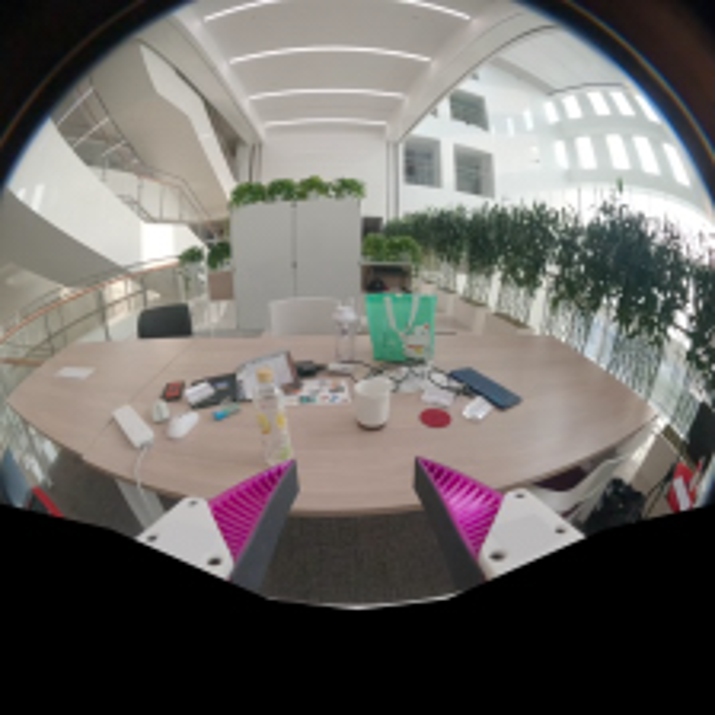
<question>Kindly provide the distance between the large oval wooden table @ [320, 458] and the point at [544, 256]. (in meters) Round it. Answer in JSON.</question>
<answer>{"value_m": 3.1}</answer>
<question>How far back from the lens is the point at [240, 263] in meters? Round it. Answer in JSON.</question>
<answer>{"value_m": 3.1}</answer>
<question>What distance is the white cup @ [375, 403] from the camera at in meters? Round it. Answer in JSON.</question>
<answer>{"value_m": 0.6}</answer>
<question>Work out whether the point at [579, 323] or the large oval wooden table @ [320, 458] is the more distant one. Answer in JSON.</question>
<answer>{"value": "point at [579, 323]"}</answer>
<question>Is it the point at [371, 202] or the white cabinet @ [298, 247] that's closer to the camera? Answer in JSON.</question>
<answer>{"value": "white cabinet @ [298, 247]"}</answer>
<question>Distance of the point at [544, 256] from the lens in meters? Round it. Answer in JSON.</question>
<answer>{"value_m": 2.4}</answer>
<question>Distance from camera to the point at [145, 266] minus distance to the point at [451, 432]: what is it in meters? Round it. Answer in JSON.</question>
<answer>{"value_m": 2.8}</answer>
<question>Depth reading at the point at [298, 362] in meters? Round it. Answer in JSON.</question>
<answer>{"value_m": 1.0}</answer>
